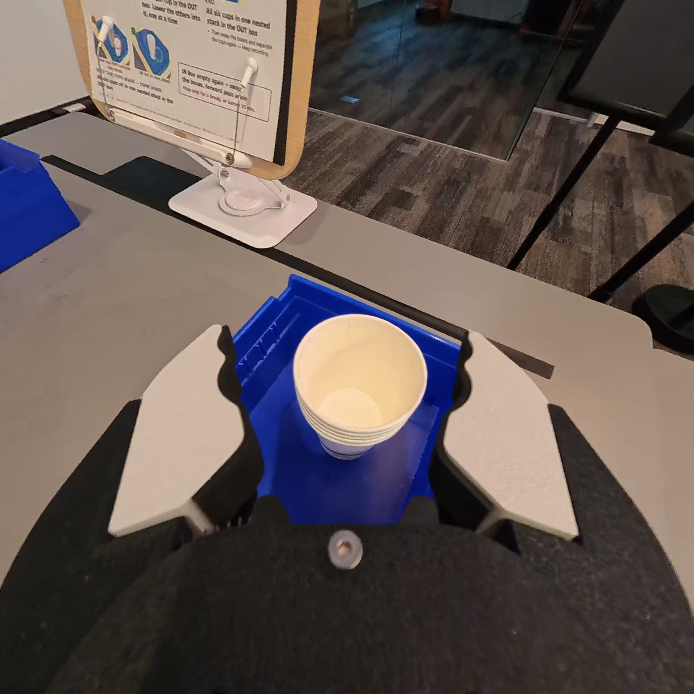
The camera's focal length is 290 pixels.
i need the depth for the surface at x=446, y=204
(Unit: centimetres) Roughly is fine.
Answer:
186cm
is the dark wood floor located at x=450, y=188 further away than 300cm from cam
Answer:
no
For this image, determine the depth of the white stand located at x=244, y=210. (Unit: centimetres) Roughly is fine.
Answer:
50cm
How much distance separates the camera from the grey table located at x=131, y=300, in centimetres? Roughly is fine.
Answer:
39cm
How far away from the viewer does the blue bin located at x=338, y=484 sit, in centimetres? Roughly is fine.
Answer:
29cm
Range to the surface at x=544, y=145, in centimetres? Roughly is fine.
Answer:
242cm
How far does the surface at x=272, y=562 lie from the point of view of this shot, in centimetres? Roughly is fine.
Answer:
5cm
